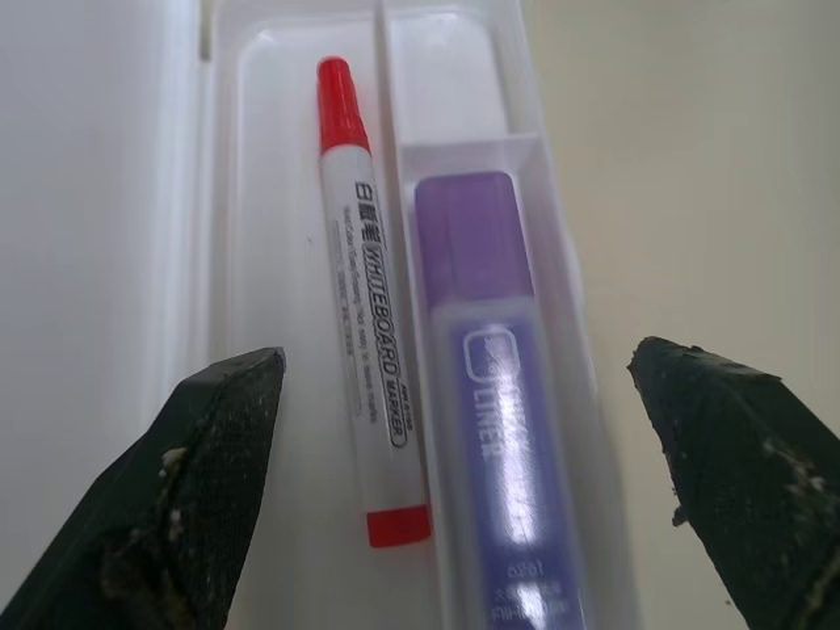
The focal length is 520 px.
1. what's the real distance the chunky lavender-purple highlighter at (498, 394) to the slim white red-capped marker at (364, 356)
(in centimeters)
3.5 cm
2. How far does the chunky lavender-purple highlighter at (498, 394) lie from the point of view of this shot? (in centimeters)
11.8 cm
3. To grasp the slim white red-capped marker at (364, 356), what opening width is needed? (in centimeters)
1.5 cm
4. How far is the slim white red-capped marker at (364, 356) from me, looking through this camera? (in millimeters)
132 mm
